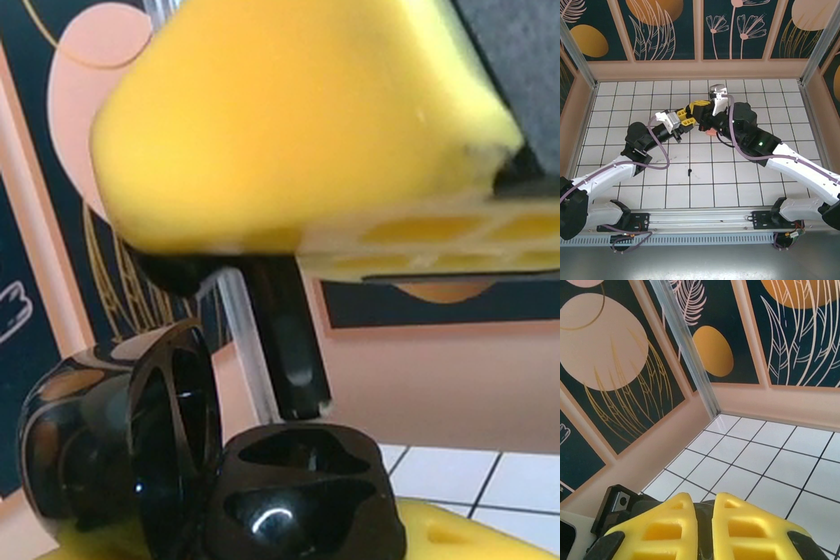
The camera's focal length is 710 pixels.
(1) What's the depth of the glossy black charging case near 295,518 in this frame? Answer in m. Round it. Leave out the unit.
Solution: 0.07
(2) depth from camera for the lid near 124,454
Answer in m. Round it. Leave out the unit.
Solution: 0.06
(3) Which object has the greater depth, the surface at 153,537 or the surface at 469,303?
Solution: surface at 469,303
